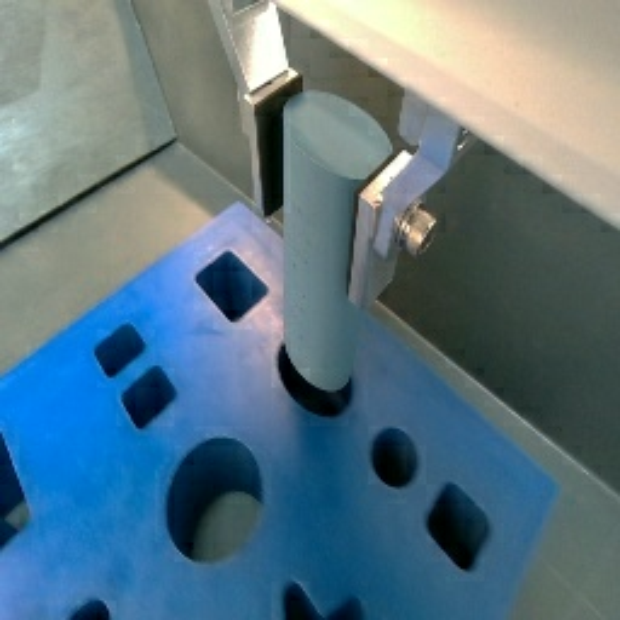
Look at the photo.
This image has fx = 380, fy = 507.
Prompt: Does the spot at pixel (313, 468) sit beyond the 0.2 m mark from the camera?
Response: No.

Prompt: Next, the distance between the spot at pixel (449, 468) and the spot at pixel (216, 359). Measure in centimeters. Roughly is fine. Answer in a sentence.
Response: The vector from the spot at pixel (449, 468) to the spot at pixel (216, 359) has a length of 12 cm.

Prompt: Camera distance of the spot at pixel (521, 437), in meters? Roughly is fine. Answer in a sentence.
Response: The spot at pixel (521, 437) is at a depth of 0.23 m.

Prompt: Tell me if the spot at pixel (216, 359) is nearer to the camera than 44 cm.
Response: Yes.

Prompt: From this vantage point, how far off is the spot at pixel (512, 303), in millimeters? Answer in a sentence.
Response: The camera is separated from the spot at pixel (512, 303) by 226 mm.

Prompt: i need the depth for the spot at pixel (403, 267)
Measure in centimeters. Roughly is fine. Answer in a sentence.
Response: The spot at pixel (403, 267) is at a depth of 27 cm.

